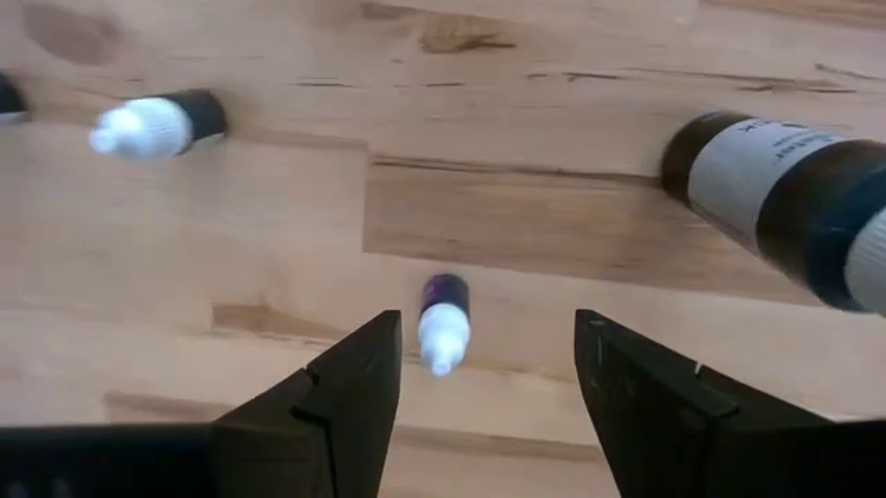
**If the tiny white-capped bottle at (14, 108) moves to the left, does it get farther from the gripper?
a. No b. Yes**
b.

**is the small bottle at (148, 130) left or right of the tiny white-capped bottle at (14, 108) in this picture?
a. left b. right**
b.

